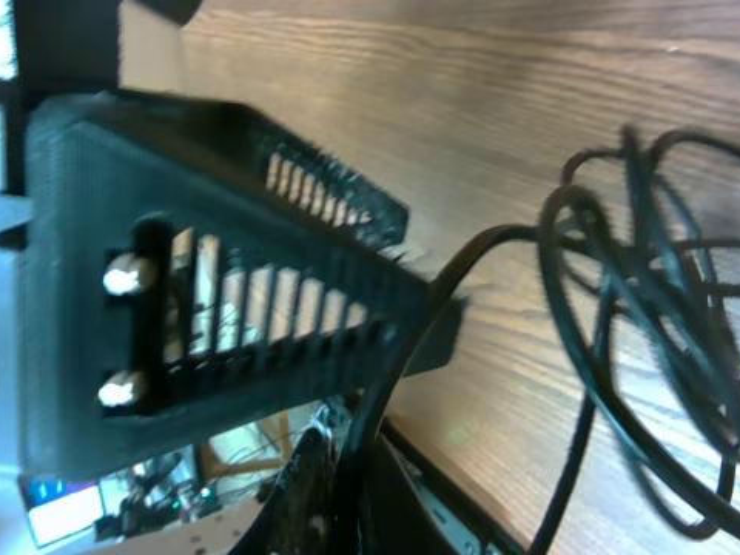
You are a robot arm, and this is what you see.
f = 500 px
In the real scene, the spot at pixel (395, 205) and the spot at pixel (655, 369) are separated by 19.0 cm, point to point.
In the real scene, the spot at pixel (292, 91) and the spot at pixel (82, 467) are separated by 46.8 cm, point to point.
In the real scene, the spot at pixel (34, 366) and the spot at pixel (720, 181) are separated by 27.2 cm, point to point.
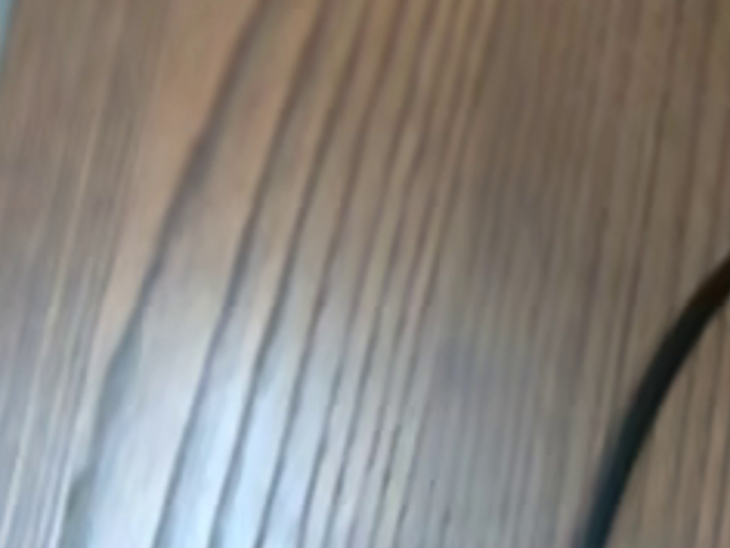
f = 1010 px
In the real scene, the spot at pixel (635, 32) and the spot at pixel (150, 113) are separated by 13.1 cm, point to point.
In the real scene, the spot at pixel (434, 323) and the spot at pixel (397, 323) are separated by 0.9 cm, point to point.
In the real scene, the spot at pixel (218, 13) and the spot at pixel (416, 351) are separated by 10.7 cm, point to point.
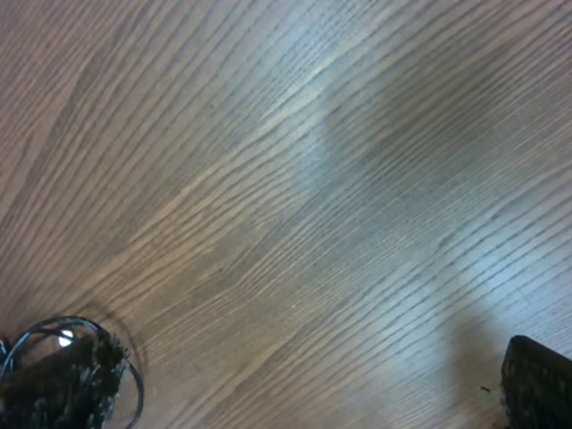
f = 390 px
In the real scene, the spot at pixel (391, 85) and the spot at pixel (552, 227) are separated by 16.6 cm, point to point.
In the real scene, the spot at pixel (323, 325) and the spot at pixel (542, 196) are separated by 21.2 cm, point to point.
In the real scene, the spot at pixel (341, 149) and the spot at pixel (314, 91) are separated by 4.8 cm, point to point.
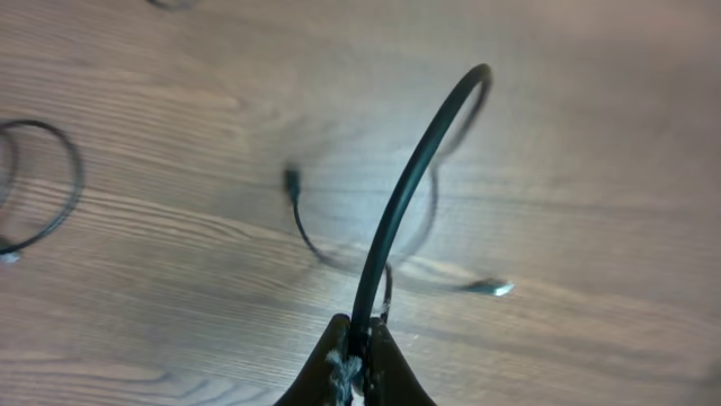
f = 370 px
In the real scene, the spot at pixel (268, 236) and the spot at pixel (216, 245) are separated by 5.3 cm, point to point.
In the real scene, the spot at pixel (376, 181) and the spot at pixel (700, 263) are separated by 42.2 cm, point to point.
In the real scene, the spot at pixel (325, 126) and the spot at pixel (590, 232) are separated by 33.7 cm, point to point.
